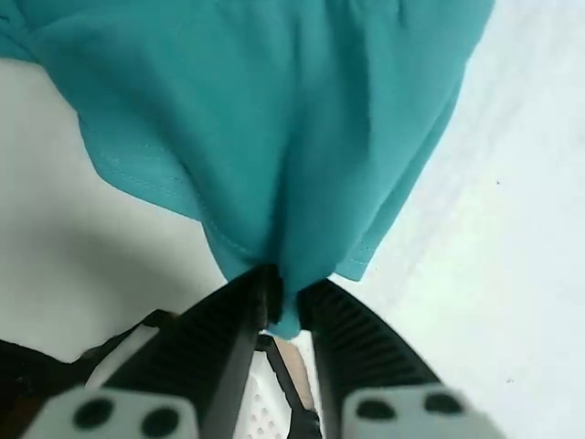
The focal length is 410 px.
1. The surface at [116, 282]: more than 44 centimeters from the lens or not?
no
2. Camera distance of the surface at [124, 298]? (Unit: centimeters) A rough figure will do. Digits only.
20
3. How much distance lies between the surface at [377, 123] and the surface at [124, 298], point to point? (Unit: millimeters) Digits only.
144
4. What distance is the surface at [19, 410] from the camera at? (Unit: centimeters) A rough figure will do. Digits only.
22
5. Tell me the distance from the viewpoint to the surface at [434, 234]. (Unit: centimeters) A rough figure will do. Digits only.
16
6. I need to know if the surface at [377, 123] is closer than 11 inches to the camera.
yes
